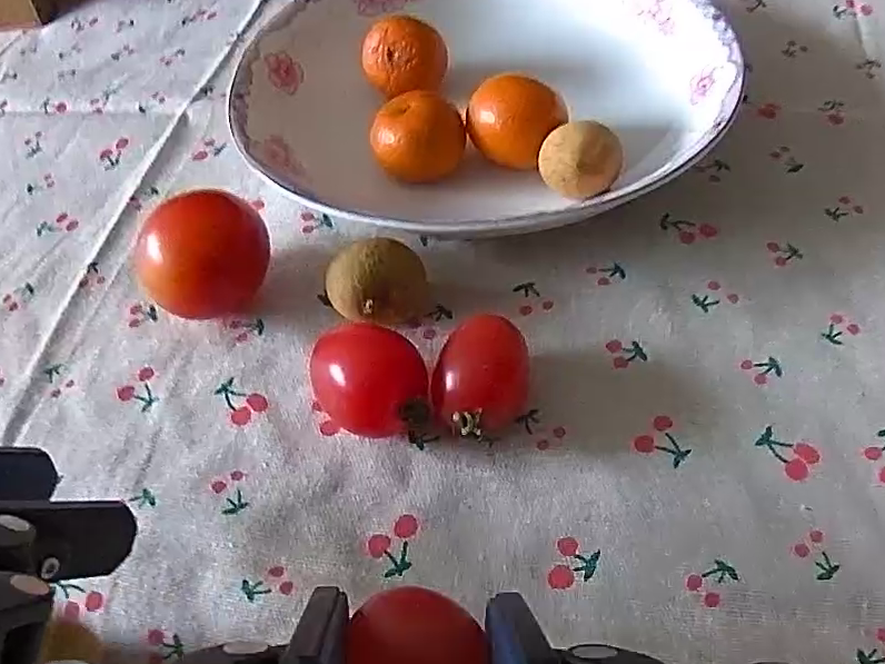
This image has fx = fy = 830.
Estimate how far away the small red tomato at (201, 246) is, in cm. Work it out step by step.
Physical size ≈ 4.0 cm
Edges: (201, 190), (201, 318)
Size in pixels = 318 − 190 = 128 px
Depth = focal length × physical size ÷ size in pixels = 830 × 4.0 ÷ 128 = 25.9 cm
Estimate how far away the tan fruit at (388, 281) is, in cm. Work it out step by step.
Physical size ≈ 3.0 cm
Edges: (326, 281), (427, 281)
Size in pixels = 427 − 326 = 101 px
Depth = focal length × physical size ÷ size in pixels = 830 × 3.0 ÷ 101 = 24.7 cm
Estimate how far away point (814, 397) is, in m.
0.219
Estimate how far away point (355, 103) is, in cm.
30.6
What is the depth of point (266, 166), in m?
0.256
